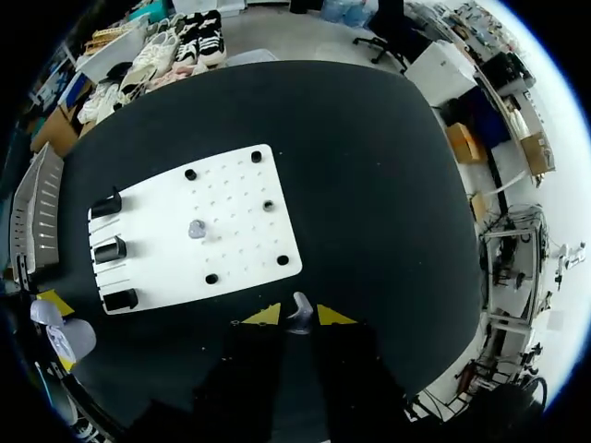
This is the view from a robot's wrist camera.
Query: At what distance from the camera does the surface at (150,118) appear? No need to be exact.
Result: The surface at (150,118) sits about 0.20 m away.
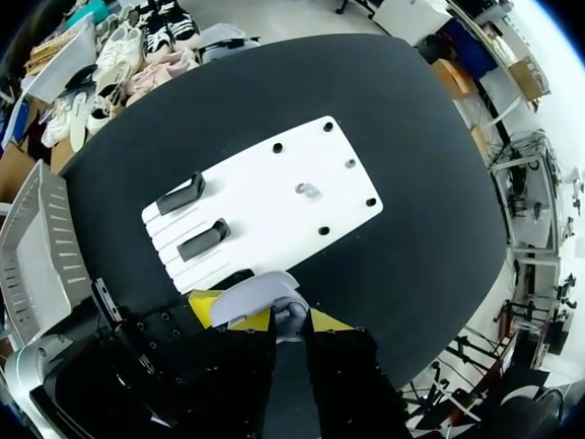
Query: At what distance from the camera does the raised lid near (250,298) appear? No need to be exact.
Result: The raised lid near (250,298) sits about 0.09 m away.
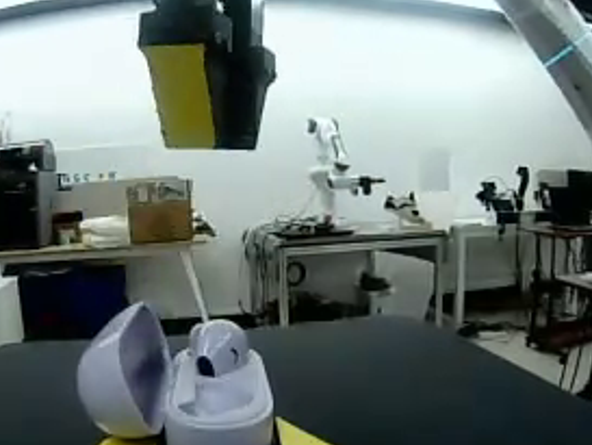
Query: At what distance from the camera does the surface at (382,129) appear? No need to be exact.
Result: The surface at (382,129) sits about 3.23 m away.
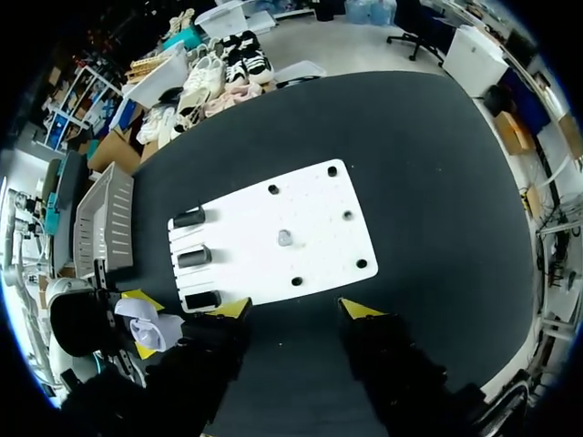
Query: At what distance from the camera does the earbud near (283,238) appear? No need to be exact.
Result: The earbud near (283,238) sits about 0.21 m away.
